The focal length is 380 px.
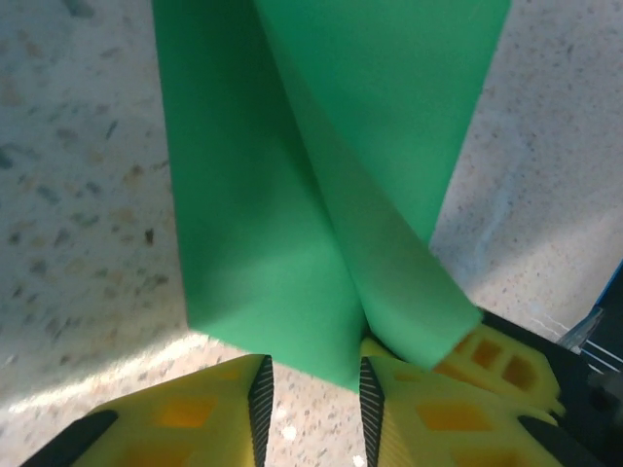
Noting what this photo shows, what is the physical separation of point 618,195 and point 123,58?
37.4 cm

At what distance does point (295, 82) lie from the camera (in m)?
0.084

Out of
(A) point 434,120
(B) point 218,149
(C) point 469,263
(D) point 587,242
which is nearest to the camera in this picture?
(B) point 218,149

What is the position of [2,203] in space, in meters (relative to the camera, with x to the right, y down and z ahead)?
(-0.051, -0.005, 0.062)

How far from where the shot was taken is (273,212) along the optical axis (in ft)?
0.319

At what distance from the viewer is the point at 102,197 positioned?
7.1 cm

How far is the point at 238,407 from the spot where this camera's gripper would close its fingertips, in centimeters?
3.2

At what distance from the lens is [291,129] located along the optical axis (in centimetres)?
9.0

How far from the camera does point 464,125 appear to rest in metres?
0.131

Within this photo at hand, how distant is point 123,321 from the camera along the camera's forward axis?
0.086 metres

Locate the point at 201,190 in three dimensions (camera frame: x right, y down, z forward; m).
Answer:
(-0.024, -0.009, 0.083)

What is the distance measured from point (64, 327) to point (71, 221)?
25 millimetres

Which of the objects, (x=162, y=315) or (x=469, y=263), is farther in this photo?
(x=469, y=263)

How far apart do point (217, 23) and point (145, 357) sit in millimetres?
78

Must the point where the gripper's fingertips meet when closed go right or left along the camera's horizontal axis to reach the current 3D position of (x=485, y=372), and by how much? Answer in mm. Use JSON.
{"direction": "right", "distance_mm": 59}

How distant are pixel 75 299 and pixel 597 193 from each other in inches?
12.64

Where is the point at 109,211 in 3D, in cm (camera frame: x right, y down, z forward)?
(-3.9, -0.4, 7.3)

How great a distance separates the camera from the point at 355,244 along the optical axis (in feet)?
0.364

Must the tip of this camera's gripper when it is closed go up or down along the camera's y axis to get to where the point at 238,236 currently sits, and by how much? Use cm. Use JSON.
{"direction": "up", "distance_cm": 3.3}

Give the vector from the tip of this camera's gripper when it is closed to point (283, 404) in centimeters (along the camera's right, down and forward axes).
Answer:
(-1.2, 3.1, 5.2)

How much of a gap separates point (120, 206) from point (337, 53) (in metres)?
0.058

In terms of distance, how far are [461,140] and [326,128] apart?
6.4 cm

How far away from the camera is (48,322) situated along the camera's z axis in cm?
7.6

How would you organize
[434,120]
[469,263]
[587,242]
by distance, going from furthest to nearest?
[587,242]
[469,263]
[434,120]

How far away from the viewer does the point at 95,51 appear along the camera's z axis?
0.198 ft

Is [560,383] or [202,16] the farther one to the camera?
[560,383]
